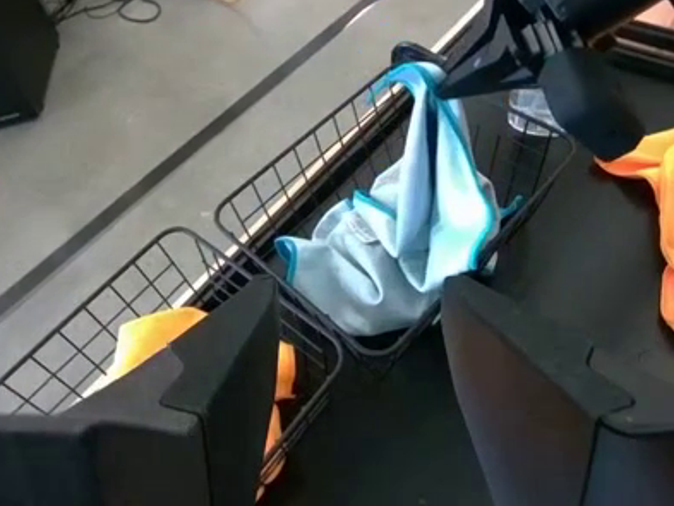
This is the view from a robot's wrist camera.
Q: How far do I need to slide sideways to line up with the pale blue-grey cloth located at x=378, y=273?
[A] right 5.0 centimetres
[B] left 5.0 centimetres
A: A
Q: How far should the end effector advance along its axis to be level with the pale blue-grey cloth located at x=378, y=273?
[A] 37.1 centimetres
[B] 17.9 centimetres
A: A
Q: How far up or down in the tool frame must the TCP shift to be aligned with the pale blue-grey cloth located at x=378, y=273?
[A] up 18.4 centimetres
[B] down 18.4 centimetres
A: B
